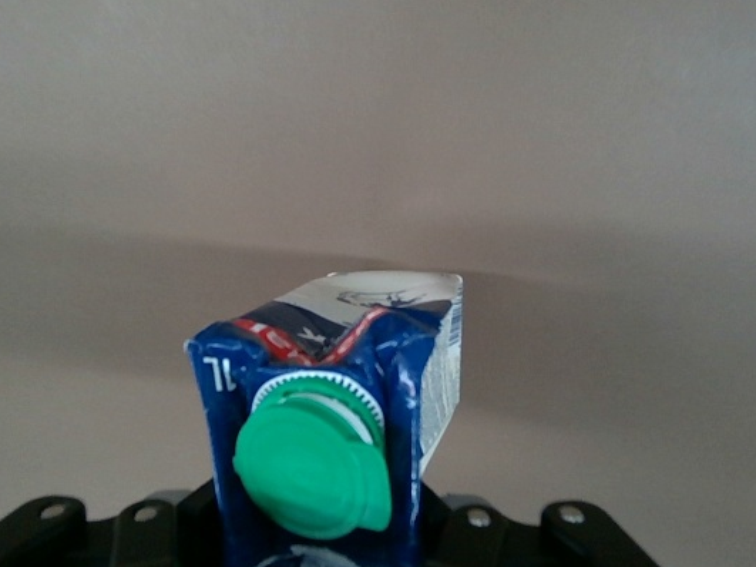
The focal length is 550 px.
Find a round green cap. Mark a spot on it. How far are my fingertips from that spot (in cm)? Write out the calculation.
Where the fingertips would meet: pixel (327, 467), depth ≈ 16.4 cm
Round green cap: pixel (308, 458), depth ≈ 10.8 cm
Ahead = object depth - fingertip depth = 10.8 - 16.4 = -5.6 cm
Right of the fingertips ≈ 0.0 cm
Down from the fingertips ≈ -2.2 cm
Total distance = √(ahead² + right² + down²) = √((-5.6)² + 0.0² + (-2.2)²) = 6.0 cm
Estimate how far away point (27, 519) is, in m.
0.106
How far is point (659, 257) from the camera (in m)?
0.335
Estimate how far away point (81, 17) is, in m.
0.314
